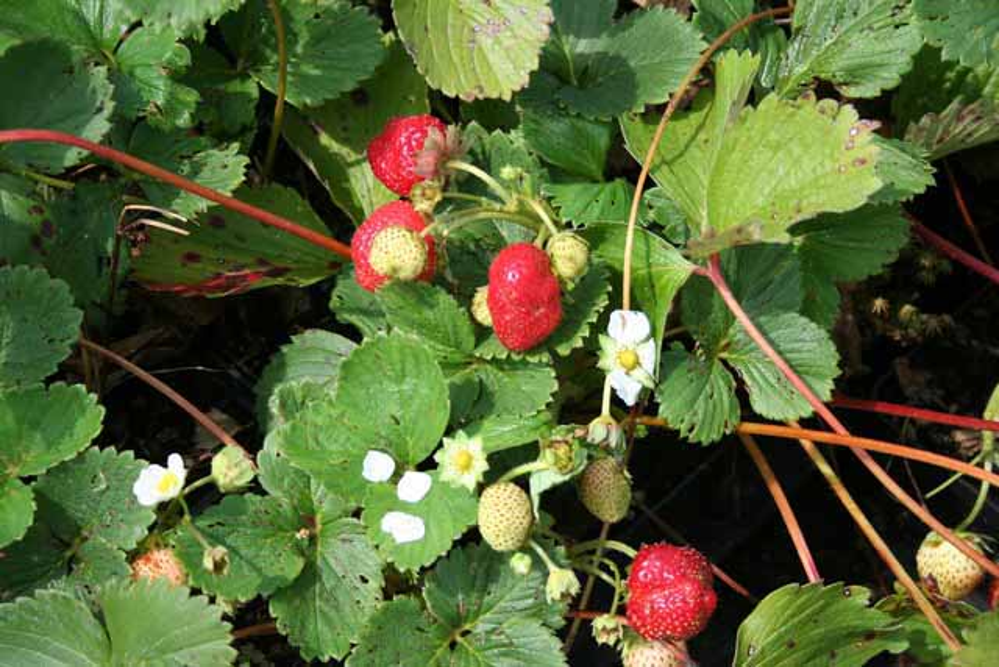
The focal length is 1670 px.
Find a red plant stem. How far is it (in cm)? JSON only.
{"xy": [879, 544], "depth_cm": 52.2}
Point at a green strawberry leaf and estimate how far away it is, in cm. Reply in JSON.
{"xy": [757, 161], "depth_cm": 49.0}
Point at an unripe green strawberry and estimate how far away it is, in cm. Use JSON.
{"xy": [606, 491], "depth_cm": 47.3}
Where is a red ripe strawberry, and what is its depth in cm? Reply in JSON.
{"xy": [523, 297], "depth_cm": 46.0}
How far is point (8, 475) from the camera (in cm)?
48.2
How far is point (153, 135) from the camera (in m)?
0.54
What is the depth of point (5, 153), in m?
0.51
